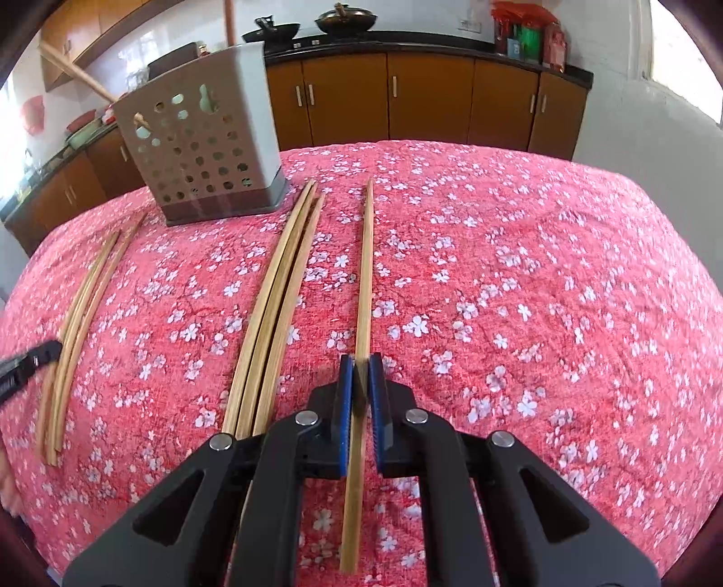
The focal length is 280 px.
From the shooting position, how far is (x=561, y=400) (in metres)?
0.108

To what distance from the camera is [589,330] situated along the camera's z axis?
5.18 inches

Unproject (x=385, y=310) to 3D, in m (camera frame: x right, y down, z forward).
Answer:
(0.013, 0.009, 0.153)

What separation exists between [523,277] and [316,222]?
0.152 meters

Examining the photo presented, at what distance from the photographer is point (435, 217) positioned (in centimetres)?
20.7

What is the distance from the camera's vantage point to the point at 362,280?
165 mm

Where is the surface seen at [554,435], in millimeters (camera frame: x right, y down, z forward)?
(93, 69, 97)

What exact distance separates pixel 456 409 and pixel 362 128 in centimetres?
139.2

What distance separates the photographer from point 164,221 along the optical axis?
23.7 cm

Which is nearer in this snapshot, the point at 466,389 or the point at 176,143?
the point at 466,389

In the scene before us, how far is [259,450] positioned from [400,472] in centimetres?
4.2

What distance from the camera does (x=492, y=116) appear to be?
1.111 metres

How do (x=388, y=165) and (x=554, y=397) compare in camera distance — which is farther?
(x=388, y=165)

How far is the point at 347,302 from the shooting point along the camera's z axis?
15.8cm

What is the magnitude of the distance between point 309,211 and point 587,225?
0.879 ft

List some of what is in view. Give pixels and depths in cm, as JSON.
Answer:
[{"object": "lone chopstick", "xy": [366, 271], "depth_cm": 16.9}, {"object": "holder", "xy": [204, 136], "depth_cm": 16.3}]

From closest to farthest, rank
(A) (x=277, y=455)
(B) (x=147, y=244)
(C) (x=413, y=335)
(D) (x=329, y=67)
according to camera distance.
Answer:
(A) (x=277, y=455) → (C) (x=413, y=335) → (B) (x=147, y=244) → (D) (x=329, y=67)

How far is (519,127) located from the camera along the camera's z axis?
1132 mm
